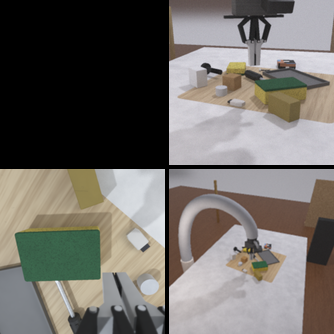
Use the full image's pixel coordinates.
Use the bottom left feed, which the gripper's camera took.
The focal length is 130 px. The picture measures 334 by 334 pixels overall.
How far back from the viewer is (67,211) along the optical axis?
20.0cm

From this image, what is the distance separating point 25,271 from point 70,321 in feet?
0.396

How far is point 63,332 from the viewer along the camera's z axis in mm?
276

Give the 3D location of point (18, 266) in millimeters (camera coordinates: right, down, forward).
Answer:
(-105, 25, 228)

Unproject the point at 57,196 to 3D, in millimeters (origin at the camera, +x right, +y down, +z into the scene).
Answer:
(-35, -79, 195)

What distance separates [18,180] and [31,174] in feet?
0.068

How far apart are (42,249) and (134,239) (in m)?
0.131

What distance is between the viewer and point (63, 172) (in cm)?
18.4

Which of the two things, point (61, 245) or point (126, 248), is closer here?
point (61, 245)

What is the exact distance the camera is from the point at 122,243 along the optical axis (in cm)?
20.9

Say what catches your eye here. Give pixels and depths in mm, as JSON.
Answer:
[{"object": "plug", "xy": [138, 239], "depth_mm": 195}, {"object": "tray", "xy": [13, 303], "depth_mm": 258}, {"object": "sponge", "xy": [60, 253], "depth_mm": 181}, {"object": "screwdriver", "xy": [73, 316], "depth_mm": 242}, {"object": "cap", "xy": [147, 284], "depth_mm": 207}, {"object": "block", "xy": [86, 187], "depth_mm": 151}]

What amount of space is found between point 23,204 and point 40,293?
0.152m

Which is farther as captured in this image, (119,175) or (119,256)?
(119,256)

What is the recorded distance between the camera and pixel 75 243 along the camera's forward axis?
17.5 cm

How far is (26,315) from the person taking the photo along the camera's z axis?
26.5 cm

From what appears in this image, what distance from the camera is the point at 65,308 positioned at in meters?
0.257

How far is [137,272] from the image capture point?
0.731ft
